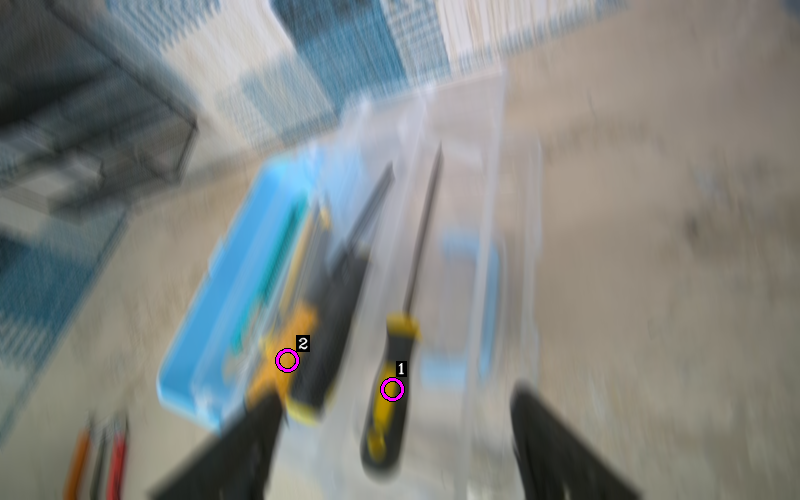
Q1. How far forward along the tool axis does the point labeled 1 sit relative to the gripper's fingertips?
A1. Only counting the approach direction, the point labeled 1 is forward of the fingertip plane by 0.9in.

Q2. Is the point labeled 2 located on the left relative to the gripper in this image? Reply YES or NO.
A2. YES

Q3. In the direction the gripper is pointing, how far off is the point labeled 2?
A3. For the fingertips to be even with the point labeled 2, the arm must advance 1.8in.

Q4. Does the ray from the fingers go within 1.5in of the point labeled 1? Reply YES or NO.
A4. YES

